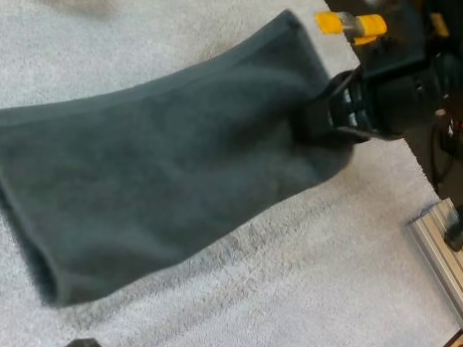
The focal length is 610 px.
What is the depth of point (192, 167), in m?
0.506
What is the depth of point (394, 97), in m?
0.414
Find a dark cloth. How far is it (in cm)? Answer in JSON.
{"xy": [120, 183], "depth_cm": 46.5}
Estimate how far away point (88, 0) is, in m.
0.520
